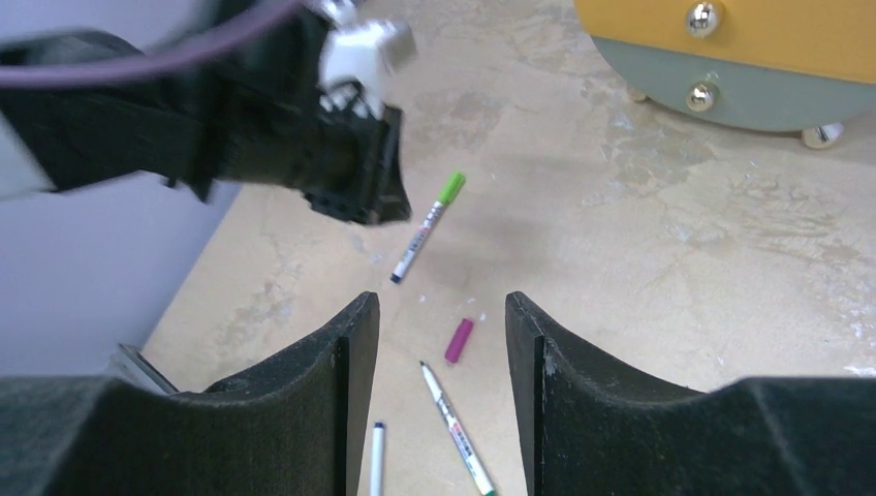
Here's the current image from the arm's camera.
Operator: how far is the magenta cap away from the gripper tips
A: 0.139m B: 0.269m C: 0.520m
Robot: B
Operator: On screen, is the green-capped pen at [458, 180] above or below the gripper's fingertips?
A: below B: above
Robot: B
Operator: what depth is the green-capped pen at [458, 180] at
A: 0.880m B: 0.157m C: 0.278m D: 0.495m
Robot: D
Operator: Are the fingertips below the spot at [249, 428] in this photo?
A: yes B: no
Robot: B
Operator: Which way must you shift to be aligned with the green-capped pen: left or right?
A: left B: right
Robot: B
